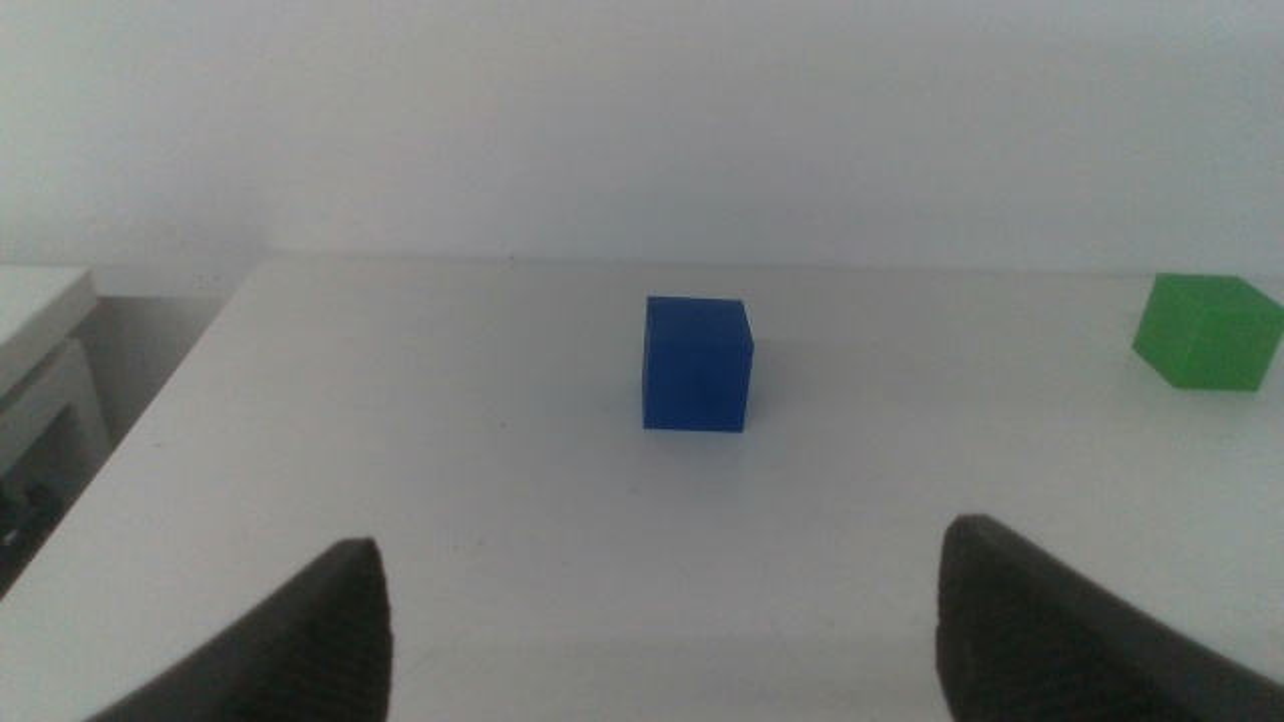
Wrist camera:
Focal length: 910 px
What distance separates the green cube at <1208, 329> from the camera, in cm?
roughly 50.2 cm

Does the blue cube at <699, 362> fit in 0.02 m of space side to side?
no

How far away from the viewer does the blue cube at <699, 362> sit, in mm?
roughly 439 mm

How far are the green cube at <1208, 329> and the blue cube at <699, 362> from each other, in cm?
roughly 29.1 cm

